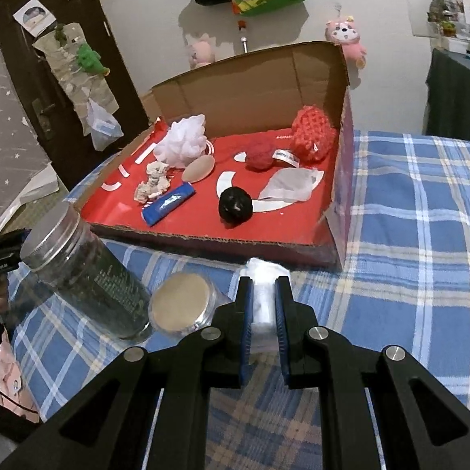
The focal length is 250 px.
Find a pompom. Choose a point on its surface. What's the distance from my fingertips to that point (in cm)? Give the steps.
Where the fingertips would meet: at (263, 289), depth ~ 12.9 cm
Pompom: at (237, 206), depth ~ 24.1 cm
Forward = object depth - fingertip depth = 24.1 - 12.9 = 11.2 cm
Right of the fingertips ~ -2.5 cm
Down from the fingertips ~ -5.0 cm
Distance = sqrt(forward**2 + right**2 + down**2) = sqrt(11.2**2 + (-2.5)**2 + (-5.0)**2) = 12.5 cm
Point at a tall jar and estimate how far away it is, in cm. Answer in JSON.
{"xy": [90, 274], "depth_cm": 13.9}
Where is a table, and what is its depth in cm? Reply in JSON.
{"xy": [446, 222], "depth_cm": 18.8}
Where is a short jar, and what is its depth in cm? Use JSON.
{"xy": [183, 305], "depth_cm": 11.5}
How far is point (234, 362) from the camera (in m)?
0.068
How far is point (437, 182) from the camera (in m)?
0.226
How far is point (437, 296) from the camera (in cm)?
14.7
